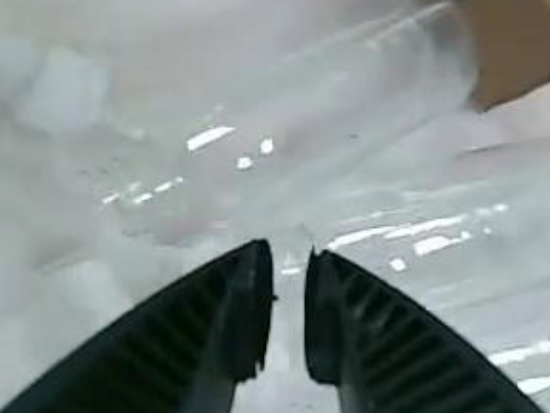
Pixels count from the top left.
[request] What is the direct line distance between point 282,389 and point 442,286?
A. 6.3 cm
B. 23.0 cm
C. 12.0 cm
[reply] A. 6.3 cm
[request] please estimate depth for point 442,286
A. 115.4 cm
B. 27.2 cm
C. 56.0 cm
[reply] B. 27.2 cm
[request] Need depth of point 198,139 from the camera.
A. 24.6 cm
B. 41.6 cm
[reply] A. 24.6 cm
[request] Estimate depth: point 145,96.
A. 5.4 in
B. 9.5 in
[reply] B. 9.5 in
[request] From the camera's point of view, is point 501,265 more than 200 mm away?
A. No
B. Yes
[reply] B. Yes
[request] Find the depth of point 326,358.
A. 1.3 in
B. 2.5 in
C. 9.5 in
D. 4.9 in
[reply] D. 4.9 in
